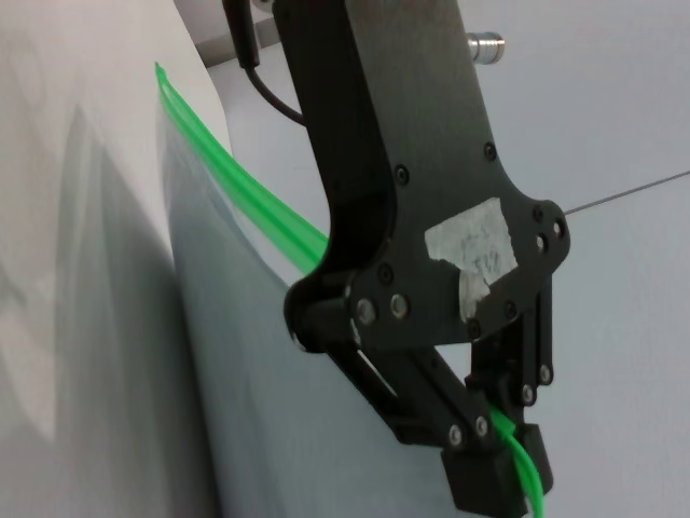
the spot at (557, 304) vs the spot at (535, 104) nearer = The spot at (557, 304).
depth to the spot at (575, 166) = 57 centimeters.
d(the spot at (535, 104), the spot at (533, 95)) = 1 centimeter.
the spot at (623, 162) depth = 56 centimeters.
